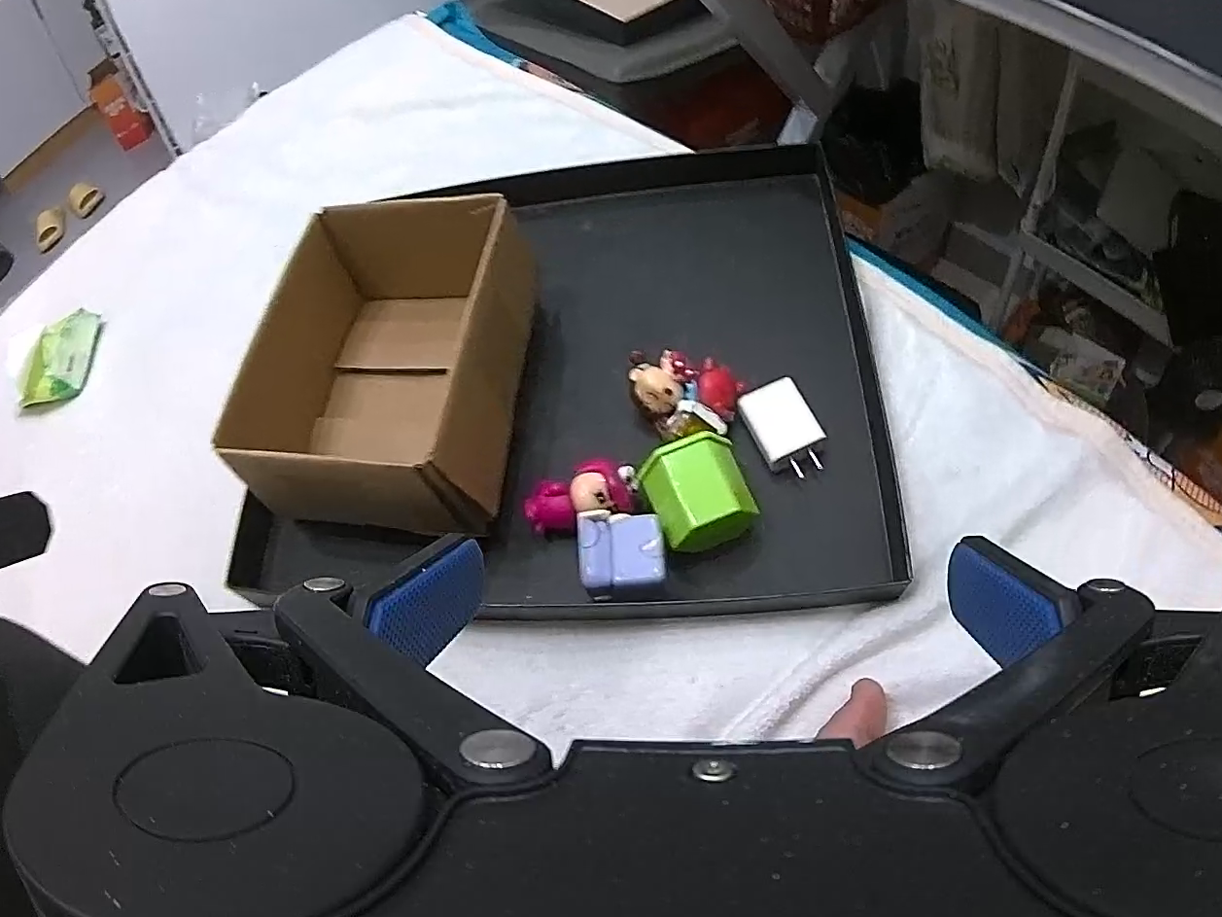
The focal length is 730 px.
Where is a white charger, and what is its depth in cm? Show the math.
Pixel: (785, 435)
Endpoints: (758, 445), (813, 415)
Size in pixels = sqrt((813 - 758)**2 + (445 - 415)**2) = 63 px
Real size ~ 3.7 cm
Distance from the camera = focal length * real size / size in pixels = 730 * 3.7 / 63 = 42.9 cm
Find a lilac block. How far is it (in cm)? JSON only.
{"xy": [620, 548], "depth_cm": 35.5}
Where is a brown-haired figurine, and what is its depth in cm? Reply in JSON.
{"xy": [656, 389], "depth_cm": 42.5}
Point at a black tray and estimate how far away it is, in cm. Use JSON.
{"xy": [871, 394], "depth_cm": 43.1}
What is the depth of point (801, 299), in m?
0.494
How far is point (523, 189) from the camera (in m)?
0.555
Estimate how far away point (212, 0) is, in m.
1.247
